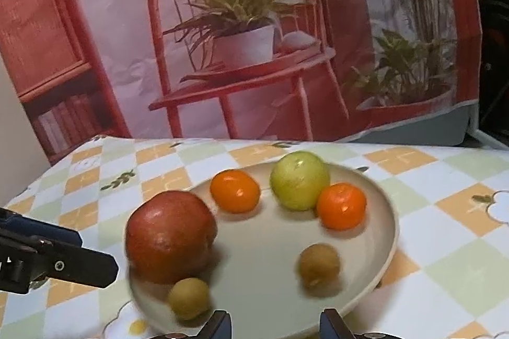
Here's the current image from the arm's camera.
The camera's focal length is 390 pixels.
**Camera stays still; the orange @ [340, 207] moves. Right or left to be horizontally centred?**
left

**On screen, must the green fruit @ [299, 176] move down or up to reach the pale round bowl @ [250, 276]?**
down

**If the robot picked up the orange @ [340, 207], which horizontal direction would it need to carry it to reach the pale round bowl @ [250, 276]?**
left

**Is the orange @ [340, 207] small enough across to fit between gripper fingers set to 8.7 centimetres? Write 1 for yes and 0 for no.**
1

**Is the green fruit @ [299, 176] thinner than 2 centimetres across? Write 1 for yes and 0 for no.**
0

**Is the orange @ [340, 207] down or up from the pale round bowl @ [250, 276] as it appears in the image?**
up

